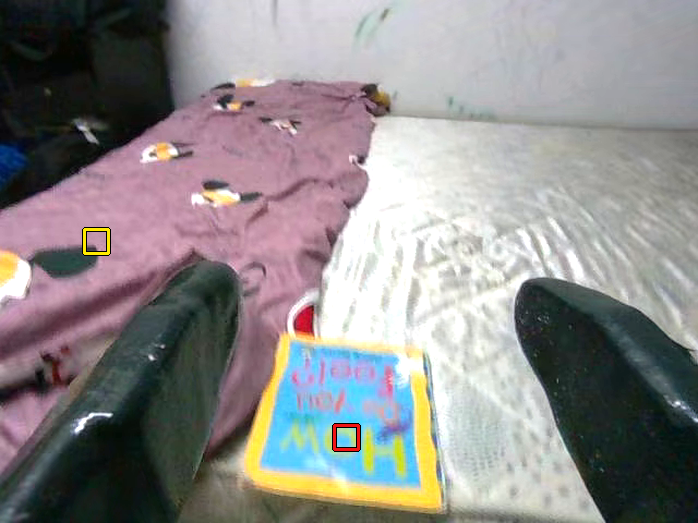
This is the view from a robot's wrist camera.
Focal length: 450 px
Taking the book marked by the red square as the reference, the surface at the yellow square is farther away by 0.284 meters.
